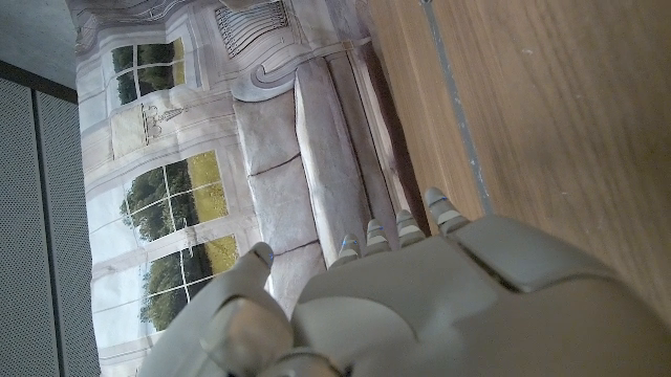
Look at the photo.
Q: What's the camera's distance to the point at (406, 207)? [inches]
A: 19.4 in, roughly.
Q: Is the point at (67, 118) nearer the camera than the point at (295, 174), or is it the reverse?
A: It's the point at (295, 174).
Q: What distance is the point at (312, 214) from the camera at? [inches]
A: 19.7 in from the camera.
Q: Which is the far one, the point at (193, 282) or the point at (117, 56)?
A: The point at (117, 56) is the more distant one.
